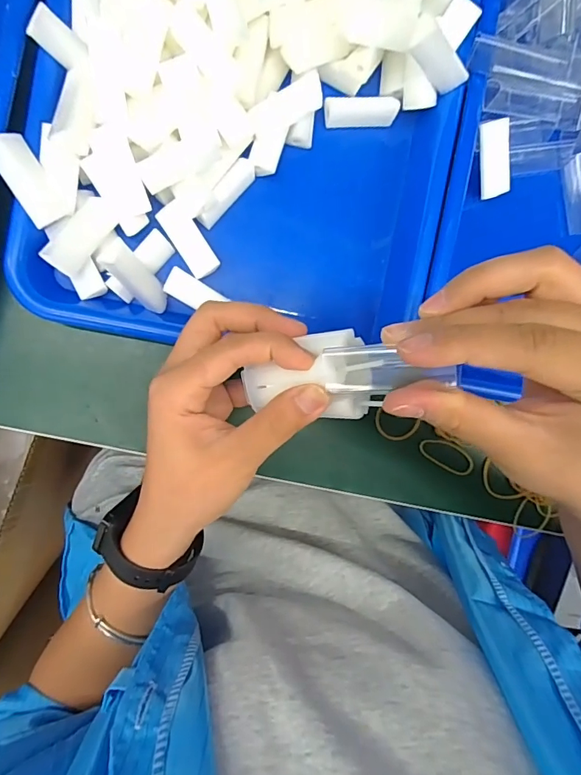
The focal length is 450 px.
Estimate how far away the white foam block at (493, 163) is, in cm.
29.7
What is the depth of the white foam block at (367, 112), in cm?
29.2
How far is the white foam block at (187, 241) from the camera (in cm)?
27.3
